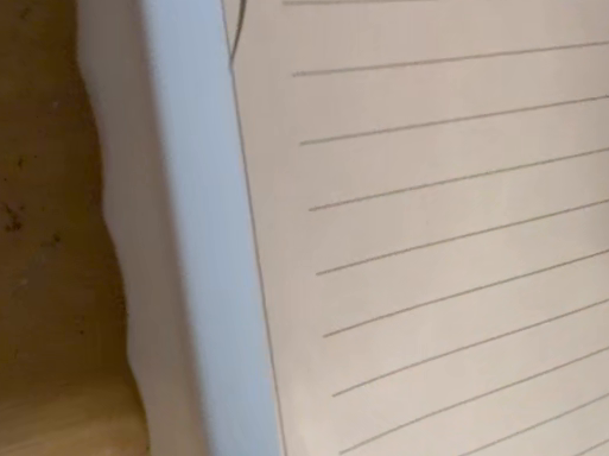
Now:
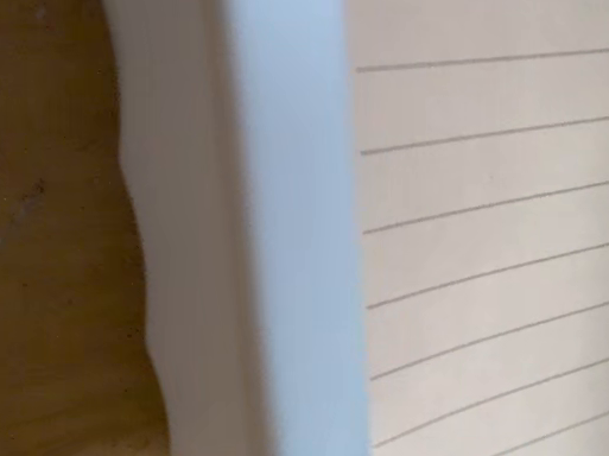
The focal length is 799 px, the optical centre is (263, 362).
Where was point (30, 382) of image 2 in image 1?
[51, 396]
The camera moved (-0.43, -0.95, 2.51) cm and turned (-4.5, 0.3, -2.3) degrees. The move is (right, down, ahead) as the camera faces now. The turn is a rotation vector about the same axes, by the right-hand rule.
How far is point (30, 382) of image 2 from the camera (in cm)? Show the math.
Match in image 1: (51, 396)
Lens distortion: small
Without the rotation = (51, 396) rotated by (4.5, -0.3, 2.3) degrees = (47, 325)
Disparity in y = 325 - 382 = -57 px
Pixels from centre = 325 - 362 = -37 px
Depth = (focal length * move down - pixels from centre * move ahead) / disparity = (799 * (-0.95) - (-37) * 2.51) / (-57) = (-759.05 - (-92.87)) / (-57) = -666.18 / (-57) = 11.7 cm
